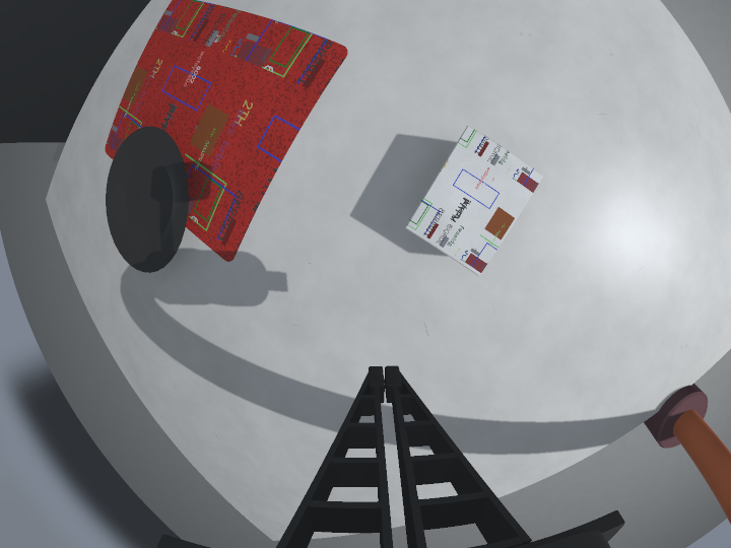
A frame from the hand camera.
Give the depth of the plate near column 147, row 199 relative to the camera. Use centimeters. 34.6 centimetres
Tell me how far it is between the plate near column 147, row 199 and the box near column 474, row 200. Use centimeters. 39.2 centimetres
What's the straight distance from point column 662, row 288 over to point column 171, row 227 in centimeters? 56.2 centimetres
Depth reading at the box near column 474, row 200 in centimeters? 19.9 centimetres
